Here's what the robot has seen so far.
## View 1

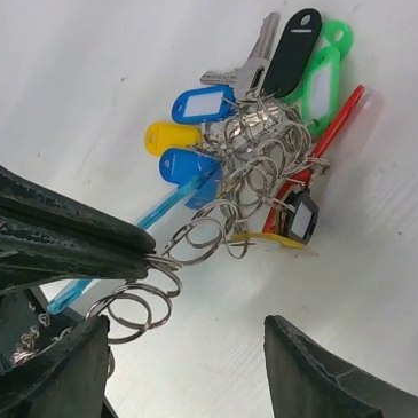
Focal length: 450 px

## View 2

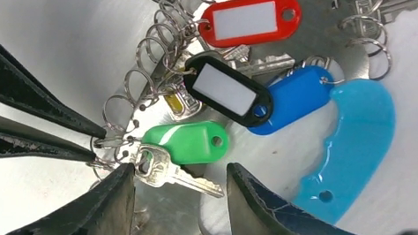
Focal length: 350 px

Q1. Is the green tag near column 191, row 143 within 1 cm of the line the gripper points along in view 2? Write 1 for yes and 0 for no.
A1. 0

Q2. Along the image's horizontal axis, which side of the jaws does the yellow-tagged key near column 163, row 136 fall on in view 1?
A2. left

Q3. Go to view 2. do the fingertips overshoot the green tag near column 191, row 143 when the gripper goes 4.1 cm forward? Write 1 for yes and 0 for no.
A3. 1

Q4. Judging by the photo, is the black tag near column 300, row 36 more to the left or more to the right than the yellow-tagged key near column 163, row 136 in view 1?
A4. right

